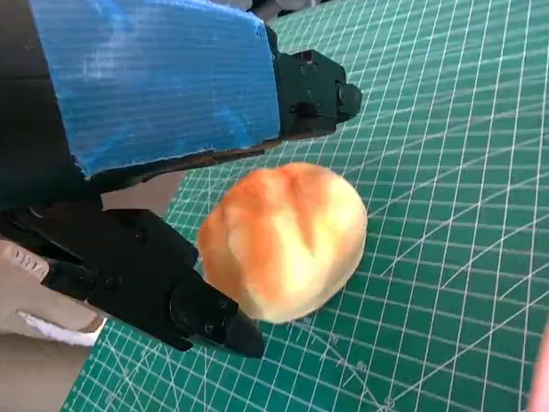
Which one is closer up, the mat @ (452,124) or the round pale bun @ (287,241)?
I'd say the round pale bun.
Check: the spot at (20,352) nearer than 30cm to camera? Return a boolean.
False
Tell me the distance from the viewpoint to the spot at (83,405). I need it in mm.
Maybe 203mm.
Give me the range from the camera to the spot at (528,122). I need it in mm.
Maybe 155mm.
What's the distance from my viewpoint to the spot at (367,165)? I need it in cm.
About 18.8cm.
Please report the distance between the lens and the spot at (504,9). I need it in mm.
Close to 195mm.
